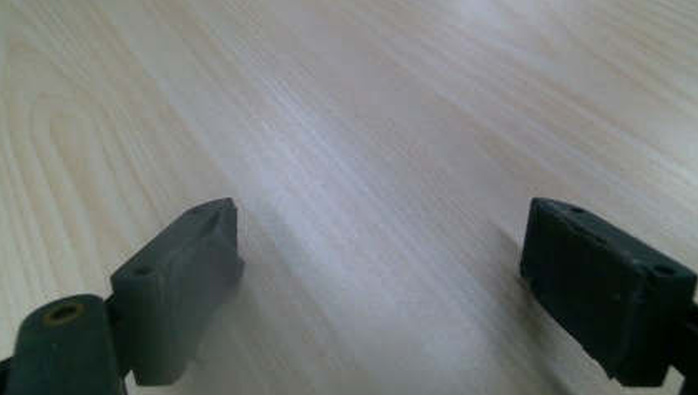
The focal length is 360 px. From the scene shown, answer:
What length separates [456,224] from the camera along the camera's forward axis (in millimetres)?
110

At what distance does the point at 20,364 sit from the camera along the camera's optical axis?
4.9 cm

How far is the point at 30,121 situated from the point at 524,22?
0.200m

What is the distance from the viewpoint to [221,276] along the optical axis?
8.2cm

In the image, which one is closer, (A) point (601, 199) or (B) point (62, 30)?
(A) point (601, 199)

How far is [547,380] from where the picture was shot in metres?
0.090

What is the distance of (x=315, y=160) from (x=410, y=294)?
53 mm

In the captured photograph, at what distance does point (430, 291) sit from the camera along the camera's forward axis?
0.330 ft

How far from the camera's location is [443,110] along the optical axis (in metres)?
0.132

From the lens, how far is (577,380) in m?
0.090

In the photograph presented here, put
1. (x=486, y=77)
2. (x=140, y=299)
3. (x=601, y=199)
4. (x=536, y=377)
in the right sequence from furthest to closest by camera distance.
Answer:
1. (x=486, y=77)
2. (x=601, y=199)
3. (x=536, y=377)
4. (x=140, y=299)

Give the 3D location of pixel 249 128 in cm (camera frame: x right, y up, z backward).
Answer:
(-3.5, 2.5, -12.8)

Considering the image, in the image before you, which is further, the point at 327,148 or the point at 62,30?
the point at 62,30

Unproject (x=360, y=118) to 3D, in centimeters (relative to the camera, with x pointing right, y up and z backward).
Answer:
(0.4, 2.8, -13.0)

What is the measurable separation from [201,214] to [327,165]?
4.9 centimetres

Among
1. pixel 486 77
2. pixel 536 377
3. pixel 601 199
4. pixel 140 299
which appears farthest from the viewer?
pixel 486 77

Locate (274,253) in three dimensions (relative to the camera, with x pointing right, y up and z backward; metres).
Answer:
(-0.022, -0.016, -0.106)

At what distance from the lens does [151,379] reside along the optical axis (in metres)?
0.066

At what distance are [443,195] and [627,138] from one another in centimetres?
7.1

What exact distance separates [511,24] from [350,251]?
125mm

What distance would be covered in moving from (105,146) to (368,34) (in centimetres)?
11.0

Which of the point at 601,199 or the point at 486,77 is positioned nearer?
the point at 601,199

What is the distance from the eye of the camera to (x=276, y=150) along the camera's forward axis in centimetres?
12.4
